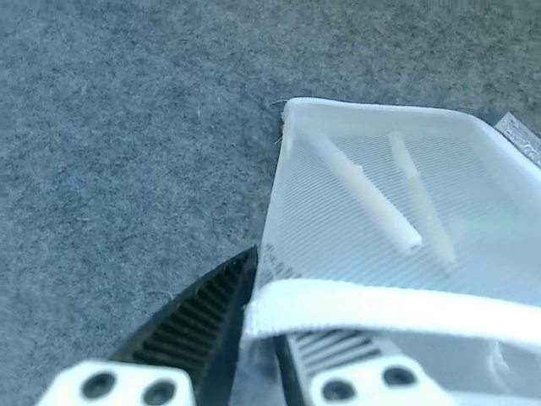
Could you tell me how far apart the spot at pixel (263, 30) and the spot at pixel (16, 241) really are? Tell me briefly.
approx 23.1 cm

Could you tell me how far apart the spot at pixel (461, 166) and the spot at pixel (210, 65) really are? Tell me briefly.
approx 19.0 cm

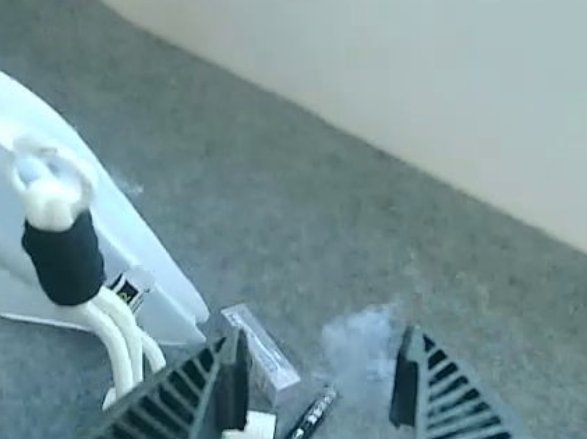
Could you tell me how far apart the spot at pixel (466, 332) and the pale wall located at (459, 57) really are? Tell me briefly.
approx 20.9 cm

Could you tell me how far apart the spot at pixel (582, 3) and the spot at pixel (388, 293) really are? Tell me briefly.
approx 22.4 cm

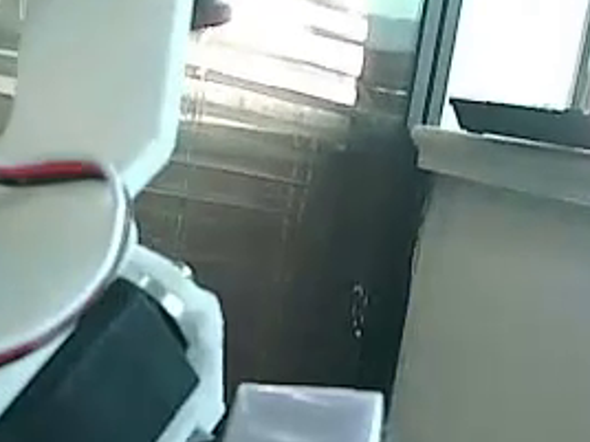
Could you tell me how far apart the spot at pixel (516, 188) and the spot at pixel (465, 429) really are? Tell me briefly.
approx 19.3 cm

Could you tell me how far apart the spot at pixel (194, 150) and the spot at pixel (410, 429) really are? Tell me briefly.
approx 28.7 cm

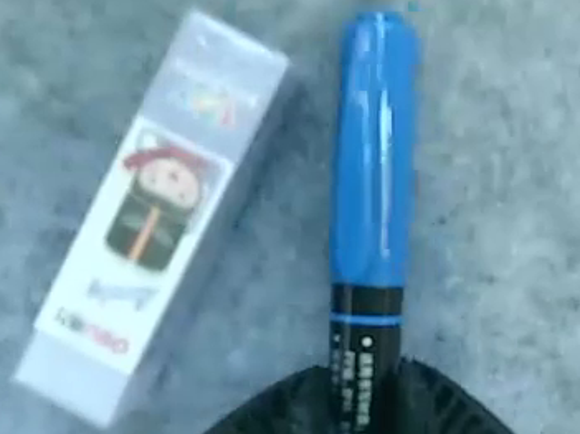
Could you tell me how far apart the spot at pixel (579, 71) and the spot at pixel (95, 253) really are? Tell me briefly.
approx 8.5 cm

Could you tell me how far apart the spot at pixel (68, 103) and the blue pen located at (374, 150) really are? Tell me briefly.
approx 5.5 cm

